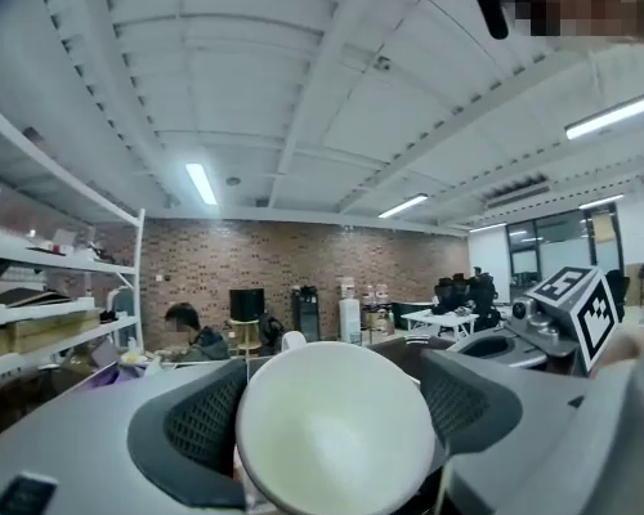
Checking the point at <443, 249> against the point at <365, 166>, the farther from the camera turns out to be the point at <443, 249>.
The point at <477, 173> lies at roughly 8.7 feet from the camera.
The camera's distance to the point at <187, 349> comes out to 3.2 feet.
The z-distance from the camera to the point at <282, 133> is 6.4 feet.
Comparing how far the point at <293, 137> and the point at <246, 192> are from the camera, the farther is the point at <246, 192>.
